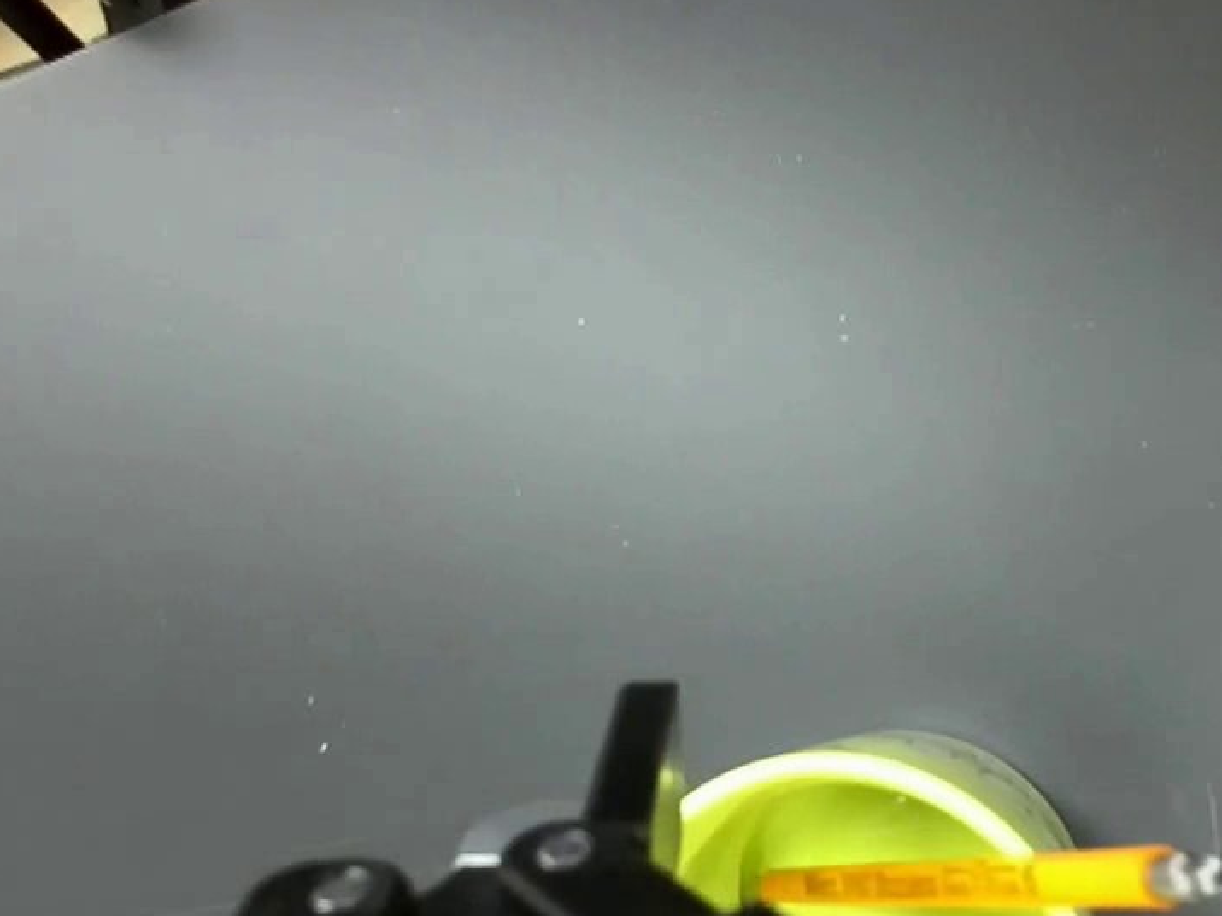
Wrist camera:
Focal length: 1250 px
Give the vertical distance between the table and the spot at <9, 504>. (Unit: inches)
0.0in.
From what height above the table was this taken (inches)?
12.0in.
